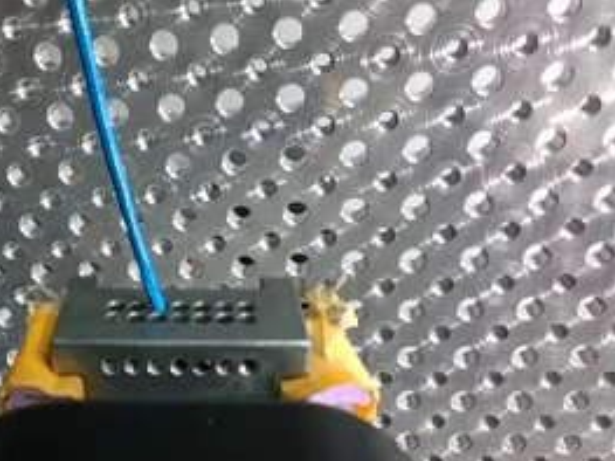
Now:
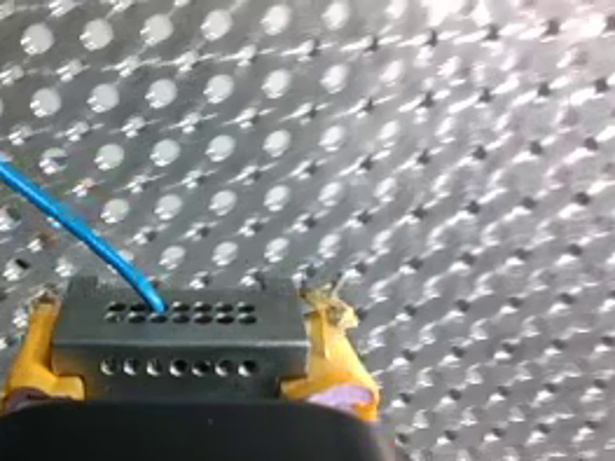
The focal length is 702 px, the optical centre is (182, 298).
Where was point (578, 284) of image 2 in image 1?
out of view
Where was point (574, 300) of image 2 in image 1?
out of view
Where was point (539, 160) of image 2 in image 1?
out of view
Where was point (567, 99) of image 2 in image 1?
out of view
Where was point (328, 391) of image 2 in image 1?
moved
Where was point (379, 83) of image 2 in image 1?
out of view
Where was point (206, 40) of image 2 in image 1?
out of view
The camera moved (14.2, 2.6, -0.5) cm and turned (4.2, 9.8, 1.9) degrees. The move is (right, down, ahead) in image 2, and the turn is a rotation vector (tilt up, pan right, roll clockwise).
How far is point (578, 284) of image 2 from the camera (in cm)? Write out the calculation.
In image 1: out of view, so can't triangulate
Depth ~ 27.3 cm
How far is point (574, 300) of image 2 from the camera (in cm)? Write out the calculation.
In image 1: out of view, so can't triangulate
Depth ~ 27.5 cm
